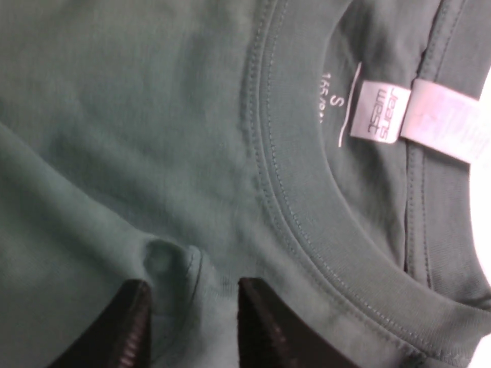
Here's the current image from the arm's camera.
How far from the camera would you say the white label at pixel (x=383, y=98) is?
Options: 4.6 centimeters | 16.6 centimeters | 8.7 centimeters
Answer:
16.6 centimeters
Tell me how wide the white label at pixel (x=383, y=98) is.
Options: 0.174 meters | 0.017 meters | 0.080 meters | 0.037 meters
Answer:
0.017 meters
